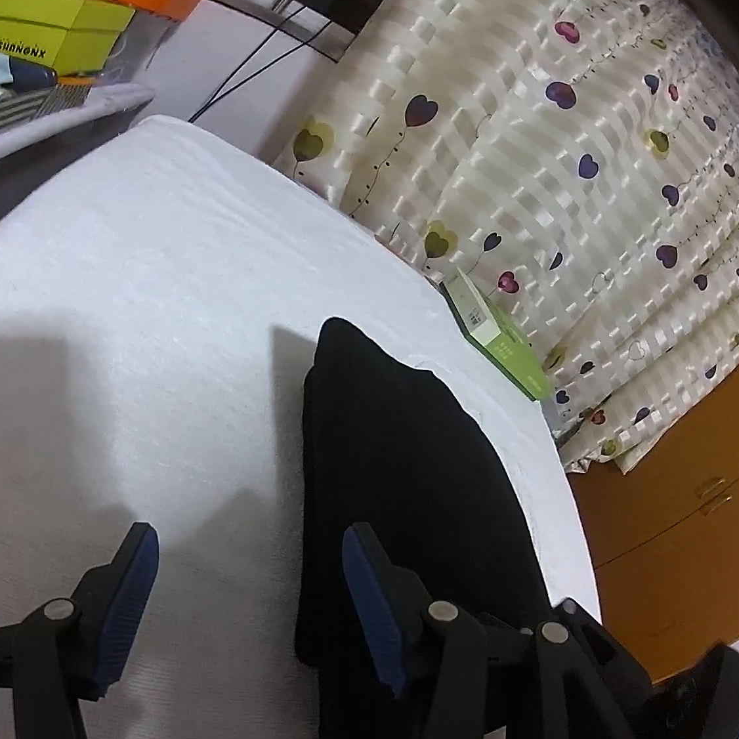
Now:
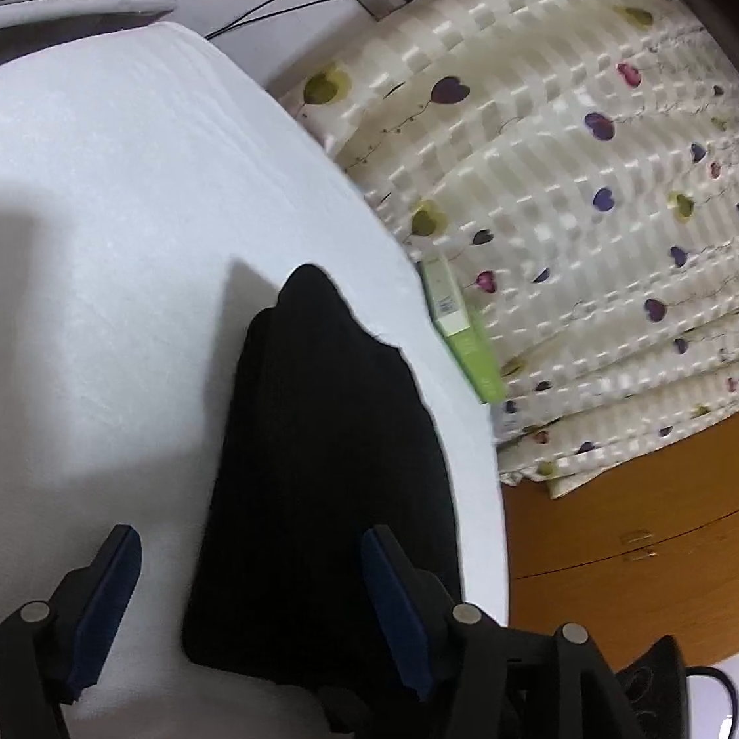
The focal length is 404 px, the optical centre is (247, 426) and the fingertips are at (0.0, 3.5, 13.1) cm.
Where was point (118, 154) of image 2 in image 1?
[163, 261]
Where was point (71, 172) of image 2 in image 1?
[129, 285]
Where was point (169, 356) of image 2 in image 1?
[247, 422]
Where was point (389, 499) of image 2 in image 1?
[444, 508]
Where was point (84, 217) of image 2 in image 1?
[153, 322]
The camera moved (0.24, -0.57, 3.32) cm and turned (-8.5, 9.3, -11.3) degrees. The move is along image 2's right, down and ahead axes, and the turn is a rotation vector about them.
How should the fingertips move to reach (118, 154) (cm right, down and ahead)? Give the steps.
Same point in image 1: (163, 261)
Lens distortion: too large to triangulate
Depth ≈ 15.4 cm
Right of the camera ≈ -6.2 cm
Down from the camera ≈ -13.0 cm
Offset = (right, down, depth) - fingertips = (-6.2, -13.0, 15.4) - (0.0, 3.5, 13.1) = (-6.2, -16.5, 2.3) cm
Would the fingertips close on that exact spot? no
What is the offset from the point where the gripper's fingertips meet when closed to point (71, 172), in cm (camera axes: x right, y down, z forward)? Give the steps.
Same point in image 1: (129, 285)
Lens distortion: too large to triangulate
Depth ≈ 13.2 cm
Right of the camera ≈ -7.3 cm
Down from the camera ≈ -10.6 cm
Offset = (right, down, depth) - fingertips = (-7.3, -10.6, 13.2) - (0.0, 3.5, 13.1) = (-7.3, -14.1, 0.1) cm
Would the fingertips close on that exact spot? no
